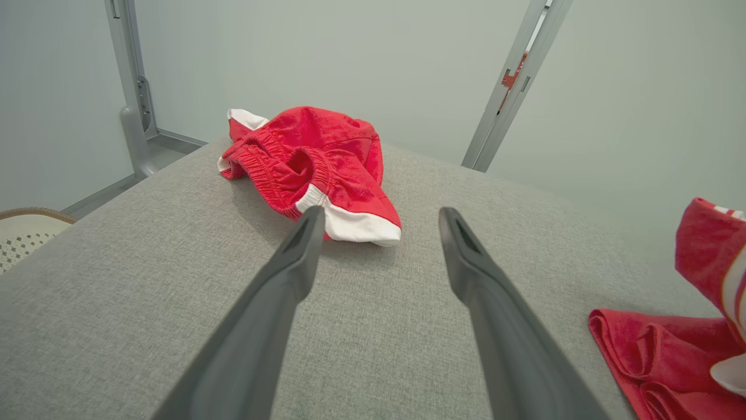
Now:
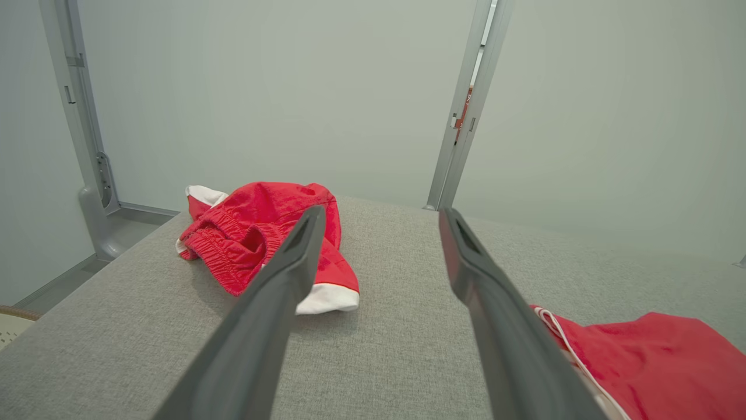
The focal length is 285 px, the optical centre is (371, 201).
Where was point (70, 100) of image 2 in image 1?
[114, 14]
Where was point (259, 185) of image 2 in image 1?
[306, 110]
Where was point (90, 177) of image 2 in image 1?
[131, 97]
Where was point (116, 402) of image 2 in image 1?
[158, 297]
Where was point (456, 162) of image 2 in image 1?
[500, 124]
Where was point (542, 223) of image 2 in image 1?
[580, 201]
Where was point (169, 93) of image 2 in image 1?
[211, 18]
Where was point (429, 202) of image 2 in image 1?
[464, 164]
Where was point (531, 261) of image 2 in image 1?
[575, 230]
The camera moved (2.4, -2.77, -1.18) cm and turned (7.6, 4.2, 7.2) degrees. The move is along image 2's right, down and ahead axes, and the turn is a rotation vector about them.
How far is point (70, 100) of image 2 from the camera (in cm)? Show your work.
Match in image 1: (114, 14)
Lens distortion: too large to triangulate
Depth ≈ 55.3 cm
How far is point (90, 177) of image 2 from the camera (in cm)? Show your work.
Match in image 1: (131, 97)
Lens distortion: too large to triangulate
Depth ≈ 62.7 cm
